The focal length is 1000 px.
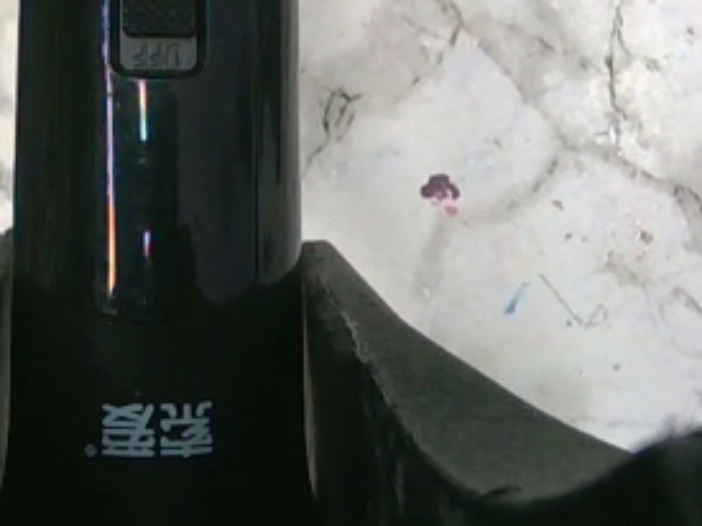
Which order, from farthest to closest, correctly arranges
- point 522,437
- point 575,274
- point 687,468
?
point 575,274, point 522,437, point 687,468

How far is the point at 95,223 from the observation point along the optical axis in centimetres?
10.8

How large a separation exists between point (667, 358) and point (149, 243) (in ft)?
0.669

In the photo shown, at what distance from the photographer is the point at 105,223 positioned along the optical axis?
10.8cm

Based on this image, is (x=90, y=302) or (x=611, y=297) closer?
(x=90, y=302)

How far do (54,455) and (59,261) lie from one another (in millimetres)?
21

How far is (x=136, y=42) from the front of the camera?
4.19 inches

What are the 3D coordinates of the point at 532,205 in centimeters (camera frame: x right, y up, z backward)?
(4.6, 1.5, -26.8)

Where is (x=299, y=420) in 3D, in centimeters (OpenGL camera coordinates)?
(-0.6, -1.8, -12.1)

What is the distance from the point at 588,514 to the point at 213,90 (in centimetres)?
7.5

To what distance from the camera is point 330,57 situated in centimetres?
25.7

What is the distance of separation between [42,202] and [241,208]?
0.023 meters

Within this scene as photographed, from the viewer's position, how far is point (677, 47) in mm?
253

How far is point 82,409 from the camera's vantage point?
4.27 inches

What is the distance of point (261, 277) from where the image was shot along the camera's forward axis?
0.114m

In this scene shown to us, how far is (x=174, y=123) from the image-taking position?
0.108m

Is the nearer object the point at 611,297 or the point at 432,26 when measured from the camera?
the point at 432,26

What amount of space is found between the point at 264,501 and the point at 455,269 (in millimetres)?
166

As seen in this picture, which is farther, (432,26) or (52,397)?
(432,26)

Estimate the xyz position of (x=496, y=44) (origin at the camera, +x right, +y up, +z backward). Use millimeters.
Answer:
(36, 55, -255)

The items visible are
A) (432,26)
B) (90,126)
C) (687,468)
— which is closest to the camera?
(687,468)

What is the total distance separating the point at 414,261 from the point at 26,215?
171mm

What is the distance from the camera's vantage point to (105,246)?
108mm
